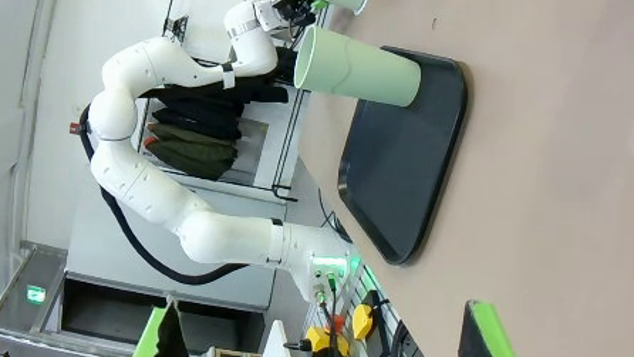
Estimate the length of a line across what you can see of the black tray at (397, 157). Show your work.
Physical size ≈ 26.5 cm
Opposite edges: (373, 240), (427, 55)
Apparent size = √((427 − 373)² + (240 − 55)²) = 193 px
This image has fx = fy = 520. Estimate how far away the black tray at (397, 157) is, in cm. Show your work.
Distance = focal length × physical size ÷ apparent size = 520 × 26.5 ÷ 193 = 71.4 cm
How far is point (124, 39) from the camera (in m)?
4.157
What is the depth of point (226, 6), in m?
4.215
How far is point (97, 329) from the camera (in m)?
4.224
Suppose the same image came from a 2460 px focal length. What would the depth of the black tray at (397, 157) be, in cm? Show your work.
Distance = focal length × physical size ÷ apparent size = 2460 × 26.5 ÷ 193 = 337.8 cm
